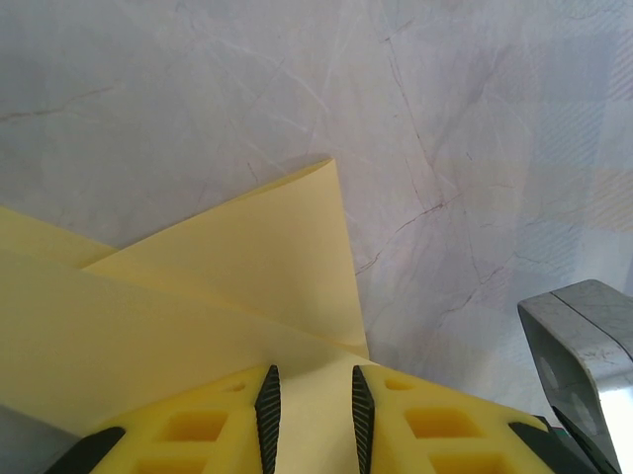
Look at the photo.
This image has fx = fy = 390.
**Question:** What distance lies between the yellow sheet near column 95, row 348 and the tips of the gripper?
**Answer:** about 4.9 cm

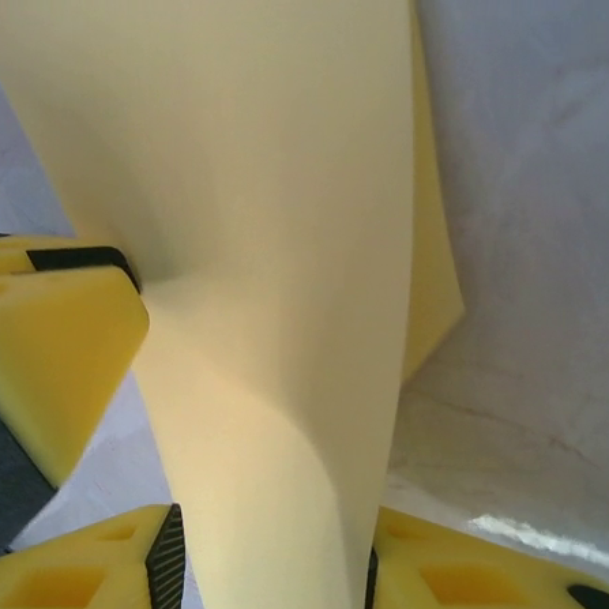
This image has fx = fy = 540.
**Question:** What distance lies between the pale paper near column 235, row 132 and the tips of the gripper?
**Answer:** about 6.9 cm

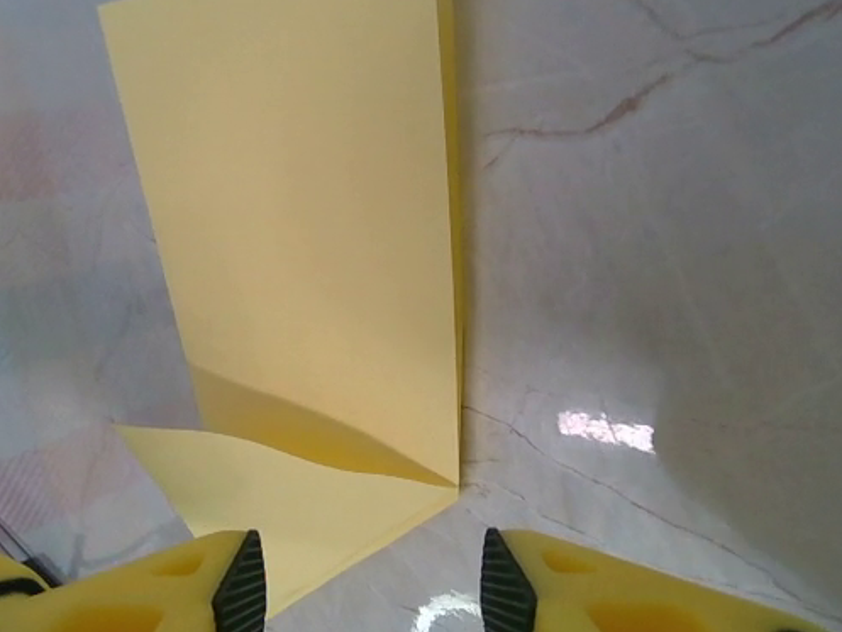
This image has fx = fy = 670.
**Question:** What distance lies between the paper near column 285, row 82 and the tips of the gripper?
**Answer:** about 9.1 cm

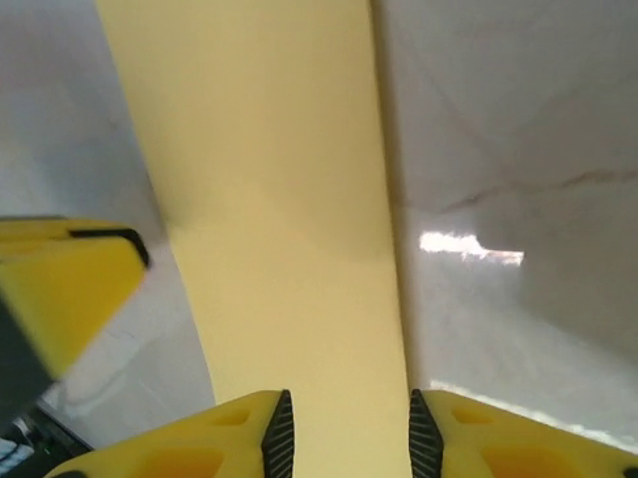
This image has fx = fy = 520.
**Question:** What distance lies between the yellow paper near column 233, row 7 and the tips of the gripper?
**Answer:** about 9.0 cm

